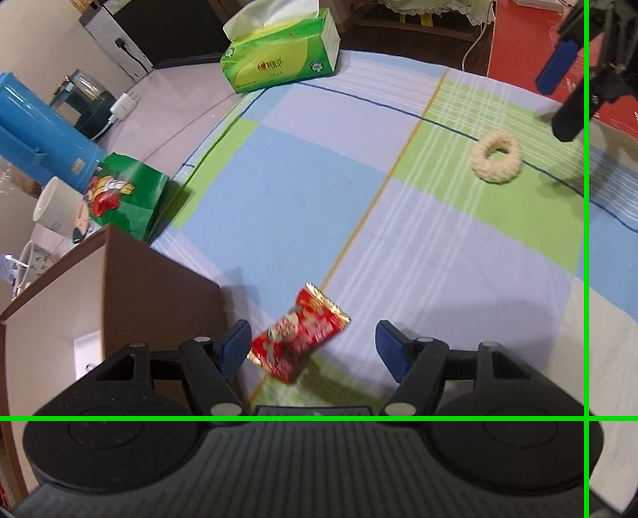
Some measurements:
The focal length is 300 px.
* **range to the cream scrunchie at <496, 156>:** 206 mm.
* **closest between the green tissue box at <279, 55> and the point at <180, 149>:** The green tissue box at <279, 55>.
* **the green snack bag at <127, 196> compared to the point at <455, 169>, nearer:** The point at <455, 169>.
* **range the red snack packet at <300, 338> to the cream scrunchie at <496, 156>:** 215 mm.
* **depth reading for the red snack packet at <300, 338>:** 191 mm.
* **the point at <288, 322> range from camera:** 197 mm.
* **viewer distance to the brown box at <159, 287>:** 160 mm.
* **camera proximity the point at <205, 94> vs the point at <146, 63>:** The point at <205, 94>.
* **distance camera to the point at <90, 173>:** 413 mm.
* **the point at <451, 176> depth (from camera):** 214 mm.
